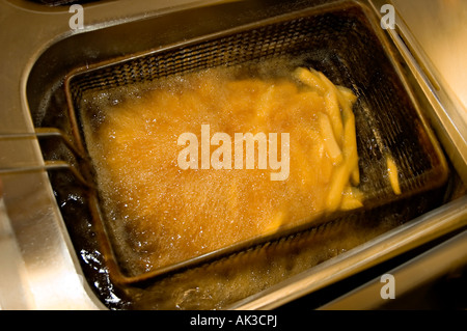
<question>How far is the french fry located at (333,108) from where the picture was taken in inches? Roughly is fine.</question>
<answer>22</answer>
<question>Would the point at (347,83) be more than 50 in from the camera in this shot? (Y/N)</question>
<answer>N</answer>
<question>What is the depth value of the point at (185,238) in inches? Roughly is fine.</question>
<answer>20</answer>
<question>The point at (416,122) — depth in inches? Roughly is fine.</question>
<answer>21</answer>
